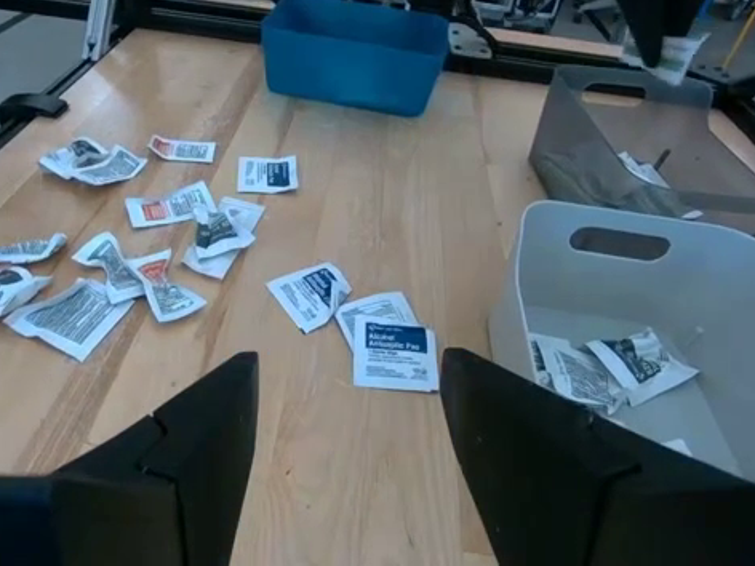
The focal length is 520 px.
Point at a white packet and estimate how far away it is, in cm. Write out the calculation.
Pixel: (69, 318)
Opposite edges: (50, 344), (87, 279)
Size in the image = √((87 - 50)² + (344 - 279)²) = 75 px
Actual size ≈ 4.5 cm
Depth = focal length × actual size / size in the image = 520 × 4.5 / 75 = 31.2 cm
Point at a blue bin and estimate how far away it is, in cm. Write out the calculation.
Pixel: (354, 55)
Opposite edges: (263, 38), (440, 69)
Size in the image = √((440 - 263)² + (69 - 38)²) = 180 px
Actual size ≈ 17.2 cm
Depth = focal length × actual size / size in the image = 520 × 17.2 / 180 = 49.7 cm
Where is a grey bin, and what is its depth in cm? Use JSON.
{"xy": [592, 127], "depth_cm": 37.1}
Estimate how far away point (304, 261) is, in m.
0.36
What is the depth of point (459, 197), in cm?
43.7
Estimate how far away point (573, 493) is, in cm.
6.3
